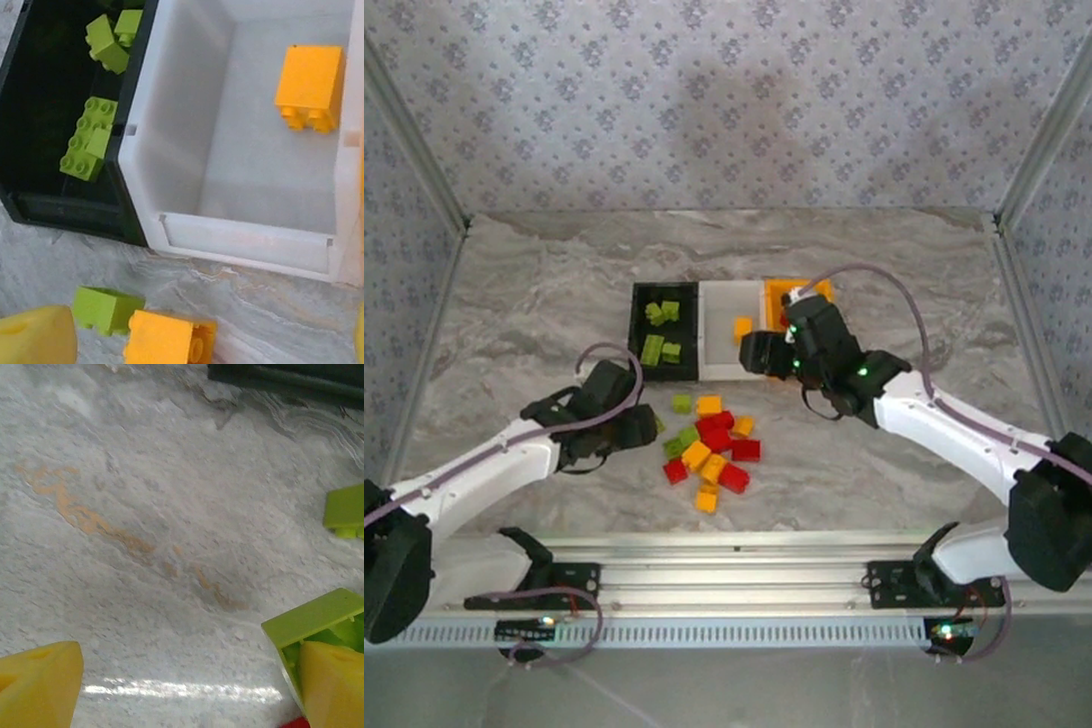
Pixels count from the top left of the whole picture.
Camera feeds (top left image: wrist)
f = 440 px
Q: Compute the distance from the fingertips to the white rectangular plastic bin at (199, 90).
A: About 204 millimeters straight-line.
